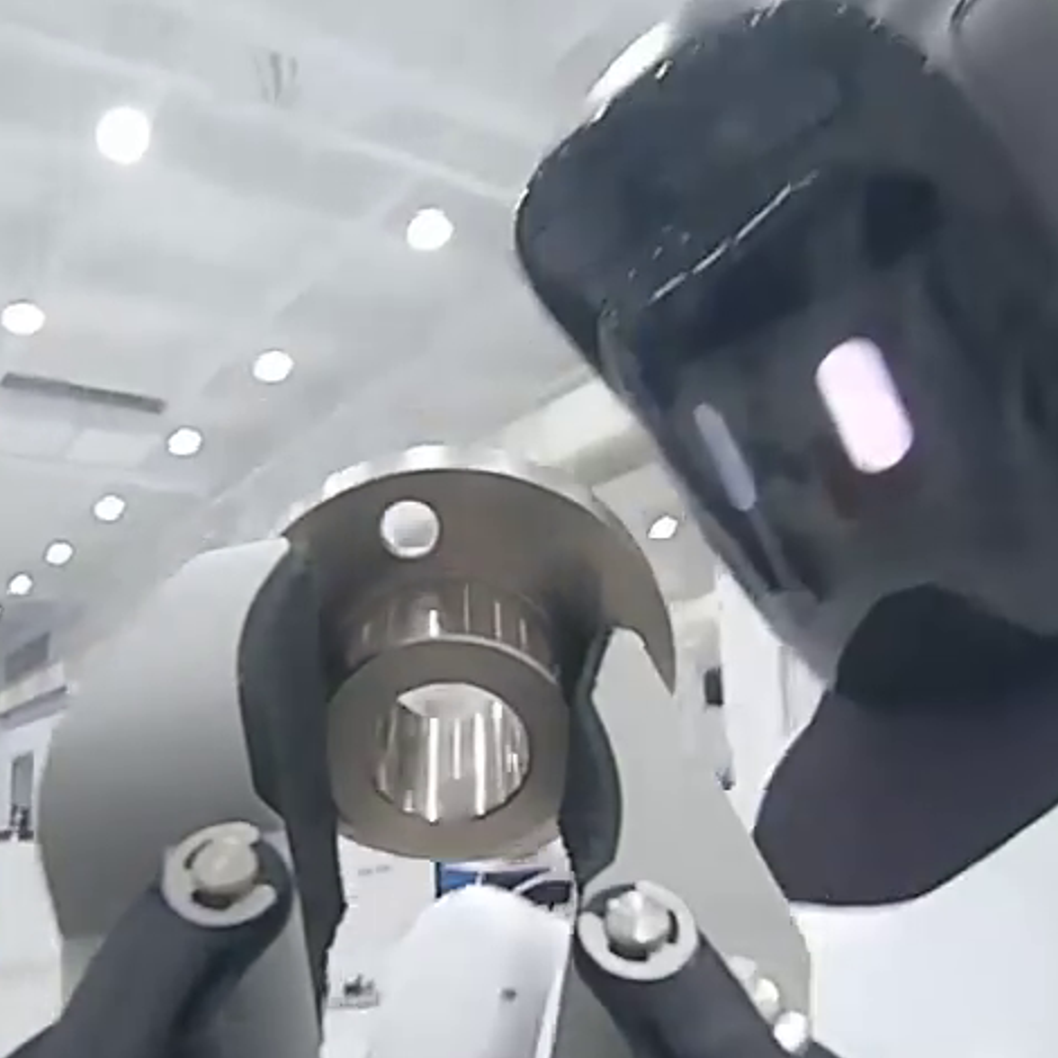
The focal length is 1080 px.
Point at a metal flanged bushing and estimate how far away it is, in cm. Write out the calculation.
Location: (471, 584)
Opposite edges: (457, 456), (526, 850)
Size in pixels = √((526 - 457)² + (850 - 456)²) = 400 px
Physical size ≈ 5.0 cm
Distance = focal length × physical size / size in pixels = 1080 × 5.0 / 400 = 13.5 cm
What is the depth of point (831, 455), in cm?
31.5
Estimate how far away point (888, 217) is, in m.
0.280
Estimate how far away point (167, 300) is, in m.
6.093
